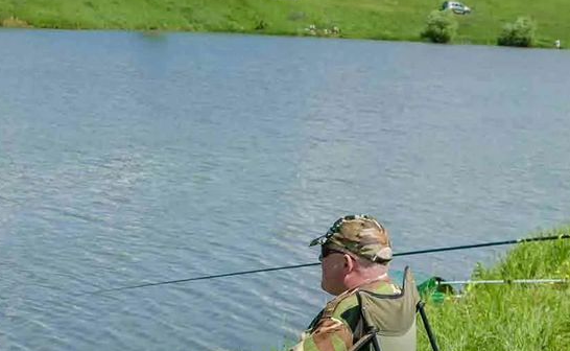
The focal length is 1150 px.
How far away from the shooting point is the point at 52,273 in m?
13.1

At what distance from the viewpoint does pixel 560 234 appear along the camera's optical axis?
1349 centimetres

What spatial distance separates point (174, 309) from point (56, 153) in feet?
36.7

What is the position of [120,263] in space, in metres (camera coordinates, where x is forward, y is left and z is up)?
(13.69, 1.96, -1.05)

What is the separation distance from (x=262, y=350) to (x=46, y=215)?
6642 millimetres

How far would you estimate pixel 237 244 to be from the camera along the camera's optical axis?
1514cm

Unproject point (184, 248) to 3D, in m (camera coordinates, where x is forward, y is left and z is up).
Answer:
(14.79, 1.30, -0.93)

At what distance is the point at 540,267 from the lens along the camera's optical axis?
1163 centimetres

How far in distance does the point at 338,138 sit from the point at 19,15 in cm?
4915

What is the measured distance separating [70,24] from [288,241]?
60.9 metres

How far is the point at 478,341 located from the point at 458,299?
2907mm

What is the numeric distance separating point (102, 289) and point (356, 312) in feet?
26.6

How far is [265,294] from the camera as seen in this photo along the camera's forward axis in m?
12.6

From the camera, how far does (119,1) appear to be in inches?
3157

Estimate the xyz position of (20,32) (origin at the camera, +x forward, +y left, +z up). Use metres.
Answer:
(65.69, 15.06, 8.09)

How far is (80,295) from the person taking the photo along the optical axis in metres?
12.2

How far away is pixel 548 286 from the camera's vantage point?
971 cm

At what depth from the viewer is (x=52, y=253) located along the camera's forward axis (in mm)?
14024
